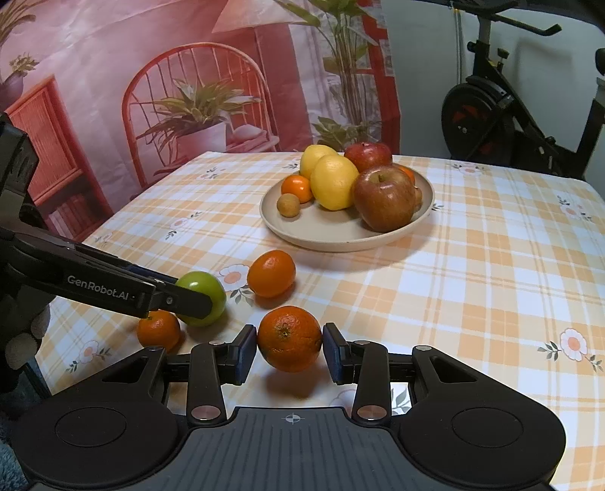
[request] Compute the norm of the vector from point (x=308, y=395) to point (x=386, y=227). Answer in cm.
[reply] About 16.0 centimetres.
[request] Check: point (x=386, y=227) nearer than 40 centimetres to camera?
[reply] Yes.
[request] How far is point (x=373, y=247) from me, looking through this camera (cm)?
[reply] About 24.2 centimetres.
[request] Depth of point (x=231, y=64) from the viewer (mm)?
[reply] About 606 millimetres.
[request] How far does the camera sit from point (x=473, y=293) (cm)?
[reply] About 19.1 centimetres.
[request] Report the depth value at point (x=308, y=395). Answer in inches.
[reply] About 6.6 inches.
